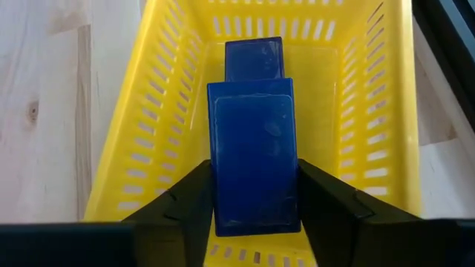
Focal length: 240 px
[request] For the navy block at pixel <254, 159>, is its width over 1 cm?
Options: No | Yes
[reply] Yes
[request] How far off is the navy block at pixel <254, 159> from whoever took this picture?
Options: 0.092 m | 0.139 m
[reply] 0.092 m
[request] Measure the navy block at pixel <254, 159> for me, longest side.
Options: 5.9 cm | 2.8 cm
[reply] 5.9 cm
